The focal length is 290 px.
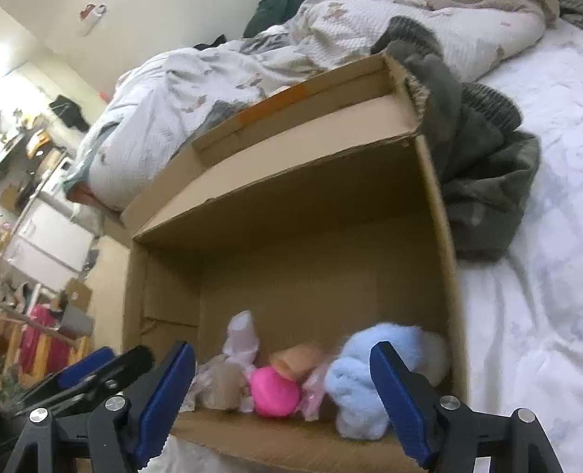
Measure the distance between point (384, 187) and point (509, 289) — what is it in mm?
141

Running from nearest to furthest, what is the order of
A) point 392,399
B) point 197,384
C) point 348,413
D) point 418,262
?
1. point 392,399
2. point 348,413
3. point 418,262
4. point 197,384

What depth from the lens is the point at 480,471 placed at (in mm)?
115

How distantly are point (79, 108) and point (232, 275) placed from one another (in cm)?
356.0

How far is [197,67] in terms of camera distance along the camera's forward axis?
0.697m

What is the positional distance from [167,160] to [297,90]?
29.9 cm

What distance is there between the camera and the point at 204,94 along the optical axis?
0.537m

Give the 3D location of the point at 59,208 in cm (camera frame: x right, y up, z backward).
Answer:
(-223.7, 35.9, -211.0)

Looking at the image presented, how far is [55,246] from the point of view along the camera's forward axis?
6.455 ft

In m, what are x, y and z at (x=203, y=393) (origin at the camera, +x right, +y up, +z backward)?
(-0.091, -0.160, -0.253)

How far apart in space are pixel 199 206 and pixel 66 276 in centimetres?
263.6

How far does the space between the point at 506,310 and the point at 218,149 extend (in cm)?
39.0

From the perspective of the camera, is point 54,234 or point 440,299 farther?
point 54,234

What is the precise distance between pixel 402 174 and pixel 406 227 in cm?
6.8

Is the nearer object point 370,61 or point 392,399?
point 392,399

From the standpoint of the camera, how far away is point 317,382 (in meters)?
0.196

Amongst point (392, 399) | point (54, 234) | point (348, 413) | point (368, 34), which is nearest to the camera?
point (392, 399)

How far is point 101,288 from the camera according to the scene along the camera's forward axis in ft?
5.901

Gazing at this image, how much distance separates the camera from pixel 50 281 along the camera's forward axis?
1.796 meters

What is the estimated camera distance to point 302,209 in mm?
234

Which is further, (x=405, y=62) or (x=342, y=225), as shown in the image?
(x=342, y=225)

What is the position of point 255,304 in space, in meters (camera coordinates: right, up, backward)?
(-0.038, -0.071, -0.291)

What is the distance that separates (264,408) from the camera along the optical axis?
0.206 meters
